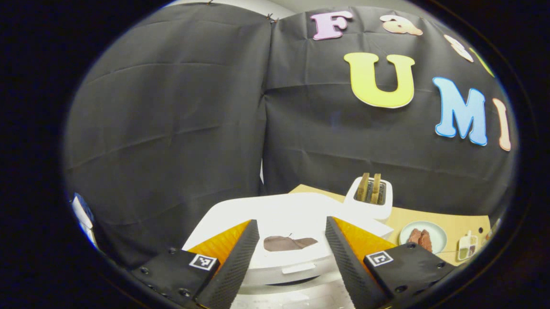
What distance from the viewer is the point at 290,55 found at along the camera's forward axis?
2.473ft

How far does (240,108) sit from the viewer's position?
32.01 inches

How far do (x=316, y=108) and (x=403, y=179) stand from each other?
59.5 centimetres

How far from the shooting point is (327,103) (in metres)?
0.69

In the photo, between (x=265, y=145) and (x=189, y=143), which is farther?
(x=265, y=145)

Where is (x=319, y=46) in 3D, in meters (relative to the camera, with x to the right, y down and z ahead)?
(0.232, -0.705, 0.627)

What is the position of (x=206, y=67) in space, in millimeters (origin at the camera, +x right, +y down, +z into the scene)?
(-377, -526, 631)

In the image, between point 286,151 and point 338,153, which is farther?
point 286,151

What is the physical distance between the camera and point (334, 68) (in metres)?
0.62

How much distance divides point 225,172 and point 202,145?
0.22 m

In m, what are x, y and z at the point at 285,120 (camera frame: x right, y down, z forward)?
(0.058, -0.224, 0.870)

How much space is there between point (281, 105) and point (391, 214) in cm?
86.7

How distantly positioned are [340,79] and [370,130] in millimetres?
322

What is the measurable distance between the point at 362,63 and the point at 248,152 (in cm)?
84.4

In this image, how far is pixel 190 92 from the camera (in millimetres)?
621

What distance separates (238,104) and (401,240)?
1.02m

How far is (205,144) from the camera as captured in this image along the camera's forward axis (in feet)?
2.39

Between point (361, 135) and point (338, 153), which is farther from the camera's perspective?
point (338, 153)

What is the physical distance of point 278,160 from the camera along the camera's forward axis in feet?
3.16

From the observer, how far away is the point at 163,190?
601 millimetres

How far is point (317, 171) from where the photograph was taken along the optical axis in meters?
0.81
